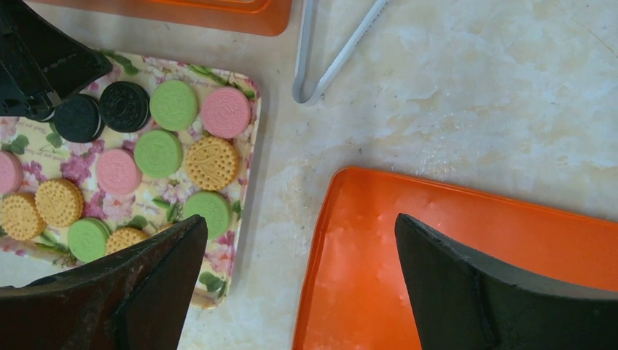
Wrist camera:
A robot computes the horizontal offset from the black cookie located at (123, 102) to the pink cookie located at (226, 109) in image pixels, with x increasing rightward. Is that offset positive or negative?
A) positive
B) negative
A) positive
If the column index for the pink cookie located at (226, 109) were accidentally copied from the black cookie located at (123, 102), would it be too large or too small, with columns numbered left to right?
A) too large
B) too small
B) too small
